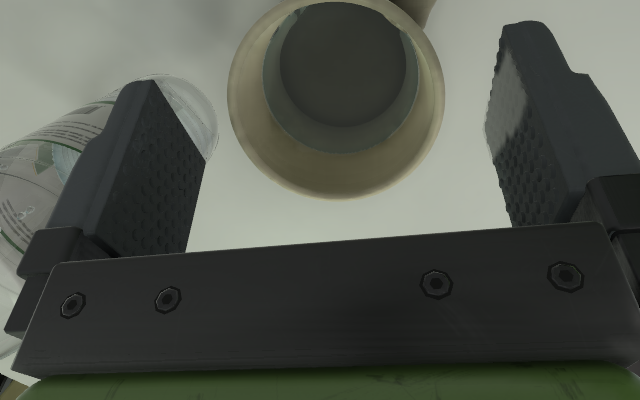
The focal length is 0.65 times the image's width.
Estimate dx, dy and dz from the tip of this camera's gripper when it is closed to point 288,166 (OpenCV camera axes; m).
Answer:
(-0.016, 0.015, 0.053)

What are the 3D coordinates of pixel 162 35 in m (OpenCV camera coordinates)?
(-0.090, -0.094, 0.240)

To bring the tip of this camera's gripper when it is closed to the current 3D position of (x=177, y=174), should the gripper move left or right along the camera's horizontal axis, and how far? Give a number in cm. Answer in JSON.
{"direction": "left", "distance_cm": 4.6}

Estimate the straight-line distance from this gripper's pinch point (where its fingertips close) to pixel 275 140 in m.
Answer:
0.064

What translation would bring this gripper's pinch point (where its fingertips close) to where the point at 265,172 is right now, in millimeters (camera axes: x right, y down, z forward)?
(-24, 18, 41)

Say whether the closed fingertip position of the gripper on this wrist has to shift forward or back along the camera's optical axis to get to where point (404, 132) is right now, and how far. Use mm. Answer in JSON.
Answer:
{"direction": "forward", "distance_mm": 58}

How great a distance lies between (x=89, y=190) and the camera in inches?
3.83

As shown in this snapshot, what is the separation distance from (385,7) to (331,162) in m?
0.078

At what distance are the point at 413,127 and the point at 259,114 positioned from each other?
6.7 centimetres

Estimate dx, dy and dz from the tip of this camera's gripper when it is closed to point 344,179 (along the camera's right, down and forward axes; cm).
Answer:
(0.8, 2.0, 5.5)

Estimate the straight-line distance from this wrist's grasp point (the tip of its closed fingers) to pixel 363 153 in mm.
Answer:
75

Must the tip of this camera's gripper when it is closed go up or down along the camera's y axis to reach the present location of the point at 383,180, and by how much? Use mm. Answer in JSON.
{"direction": "down", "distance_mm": 21}

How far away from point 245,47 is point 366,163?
0.074 m

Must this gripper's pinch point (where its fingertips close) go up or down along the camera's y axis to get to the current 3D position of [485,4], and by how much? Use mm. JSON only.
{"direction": "up", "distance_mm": 72}

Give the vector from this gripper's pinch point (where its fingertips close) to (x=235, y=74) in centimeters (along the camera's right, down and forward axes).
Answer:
(-3.3, -1.6, 2.3)

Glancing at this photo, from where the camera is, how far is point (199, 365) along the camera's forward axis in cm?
6.2

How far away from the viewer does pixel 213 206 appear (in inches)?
11.63

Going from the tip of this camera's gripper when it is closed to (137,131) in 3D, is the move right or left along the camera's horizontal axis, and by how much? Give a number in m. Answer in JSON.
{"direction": "left", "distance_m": 0.051}

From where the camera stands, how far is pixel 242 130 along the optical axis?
0.533ft

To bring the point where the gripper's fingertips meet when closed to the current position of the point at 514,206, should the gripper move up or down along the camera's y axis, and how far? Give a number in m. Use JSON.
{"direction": "down", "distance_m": 0.031}
